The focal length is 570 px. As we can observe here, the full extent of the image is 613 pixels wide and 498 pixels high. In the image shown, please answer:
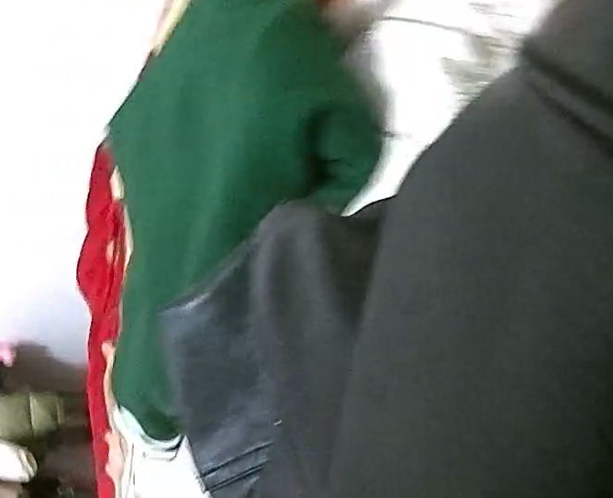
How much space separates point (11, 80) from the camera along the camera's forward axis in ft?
3.80

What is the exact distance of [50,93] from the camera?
1.22 m

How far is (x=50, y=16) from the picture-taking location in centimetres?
108.3

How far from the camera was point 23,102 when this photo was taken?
1.21m
